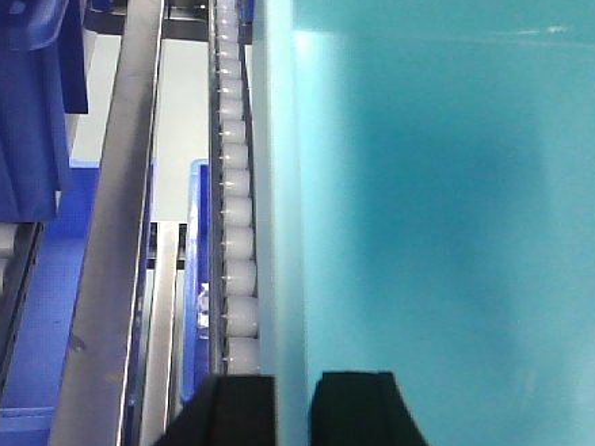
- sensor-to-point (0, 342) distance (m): 0.451
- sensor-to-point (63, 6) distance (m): 0.397
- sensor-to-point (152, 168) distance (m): 0.538
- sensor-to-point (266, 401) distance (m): 0.101
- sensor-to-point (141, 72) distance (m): 0.617
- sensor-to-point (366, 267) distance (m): 0.207
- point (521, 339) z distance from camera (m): 0.203
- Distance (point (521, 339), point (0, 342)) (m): 0.367
